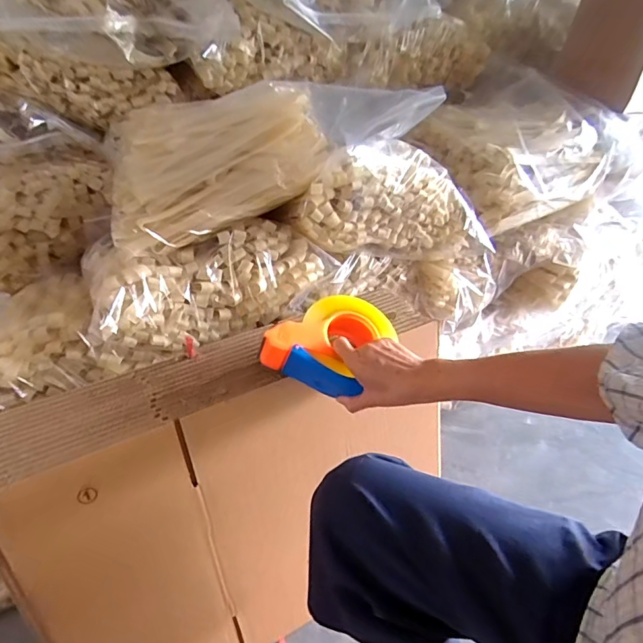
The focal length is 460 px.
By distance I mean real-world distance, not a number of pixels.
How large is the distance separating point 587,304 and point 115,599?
3.827 feet

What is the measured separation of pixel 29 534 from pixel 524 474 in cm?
91.5

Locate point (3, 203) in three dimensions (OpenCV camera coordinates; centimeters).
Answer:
(-51.4, -19.2, 74.8)

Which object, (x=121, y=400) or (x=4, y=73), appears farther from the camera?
(x=4, y=73)

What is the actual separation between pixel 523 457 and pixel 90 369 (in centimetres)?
88.9

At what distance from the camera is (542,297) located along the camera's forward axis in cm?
98.8

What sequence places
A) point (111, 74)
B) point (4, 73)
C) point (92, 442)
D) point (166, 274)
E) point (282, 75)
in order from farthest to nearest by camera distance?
point (282, 75)
point (111, 74)
point (4, 73)
point (166, 274)
point (92, 442)

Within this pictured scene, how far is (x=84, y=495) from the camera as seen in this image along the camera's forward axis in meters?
0.52

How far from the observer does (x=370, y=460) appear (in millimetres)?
538

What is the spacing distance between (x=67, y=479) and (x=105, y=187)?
0.52 metres

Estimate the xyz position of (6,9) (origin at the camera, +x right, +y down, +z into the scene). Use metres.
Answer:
(-0.472, -0.467, 0.693)

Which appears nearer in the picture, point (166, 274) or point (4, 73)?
point (166, 274)

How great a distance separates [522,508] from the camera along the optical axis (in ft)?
1.67

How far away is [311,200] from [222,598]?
0.60 metres

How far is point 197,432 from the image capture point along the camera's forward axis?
563mm

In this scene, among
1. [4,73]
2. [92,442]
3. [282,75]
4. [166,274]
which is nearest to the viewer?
[92,442]

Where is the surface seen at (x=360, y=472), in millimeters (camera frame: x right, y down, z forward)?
(43, 168, 516)

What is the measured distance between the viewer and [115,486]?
1.746 feet

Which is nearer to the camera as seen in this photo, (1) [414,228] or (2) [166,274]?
(2) [166,274]

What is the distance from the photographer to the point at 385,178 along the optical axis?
0.73m

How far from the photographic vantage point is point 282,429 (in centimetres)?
64.2

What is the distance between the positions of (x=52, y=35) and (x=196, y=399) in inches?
24.40

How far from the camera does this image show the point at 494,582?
1.497 feet
